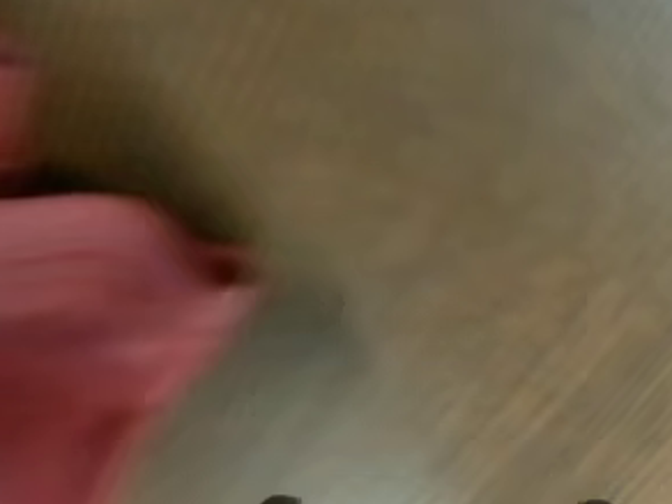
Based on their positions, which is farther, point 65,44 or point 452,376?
point 452,376

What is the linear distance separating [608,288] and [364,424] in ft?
0.17

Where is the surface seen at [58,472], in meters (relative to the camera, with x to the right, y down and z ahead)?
(-0.054, 0.044, 0.155)

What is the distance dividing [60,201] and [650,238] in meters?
0.10

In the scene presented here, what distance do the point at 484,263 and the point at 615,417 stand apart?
0.04 m

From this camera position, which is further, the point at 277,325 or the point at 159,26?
the point at 277,325

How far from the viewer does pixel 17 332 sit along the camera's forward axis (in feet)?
0.45

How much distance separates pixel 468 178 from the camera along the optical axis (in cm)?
11.7

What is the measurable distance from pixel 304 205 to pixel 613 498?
90 millimetres

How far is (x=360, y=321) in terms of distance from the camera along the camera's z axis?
5.21 inches

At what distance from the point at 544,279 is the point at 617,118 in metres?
0.03

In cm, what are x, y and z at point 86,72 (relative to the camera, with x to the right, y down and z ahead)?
(-3.6, -2.6, 11.5)

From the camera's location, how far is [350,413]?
0.14 meters

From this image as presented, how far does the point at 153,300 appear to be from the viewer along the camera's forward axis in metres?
0.13

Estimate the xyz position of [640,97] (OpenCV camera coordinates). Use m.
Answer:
(0.046, -0.023, 0.108)

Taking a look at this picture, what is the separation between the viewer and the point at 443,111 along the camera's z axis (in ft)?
0.37

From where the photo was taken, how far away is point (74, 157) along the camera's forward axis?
12.2 centimetres

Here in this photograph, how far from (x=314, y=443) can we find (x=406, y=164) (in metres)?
0.06

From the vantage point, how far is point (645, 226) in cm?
11.8

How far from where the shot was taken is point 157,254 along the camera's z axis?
129mm
